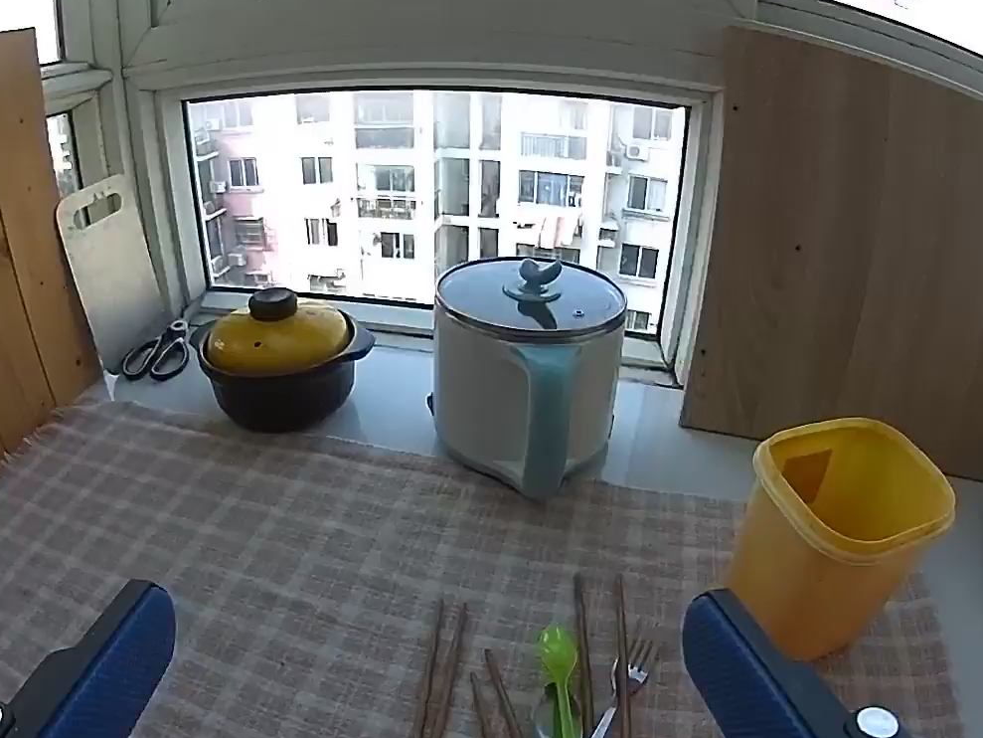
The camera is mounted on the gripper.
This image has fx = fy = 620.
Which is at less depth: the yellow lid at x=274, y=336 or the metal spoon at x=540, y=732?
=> metal spoon
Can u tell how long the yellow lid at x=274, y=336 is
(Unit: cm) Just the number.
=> 14.2
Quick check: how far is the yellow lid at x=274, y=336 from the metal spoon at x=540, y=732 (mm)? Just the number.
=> 419
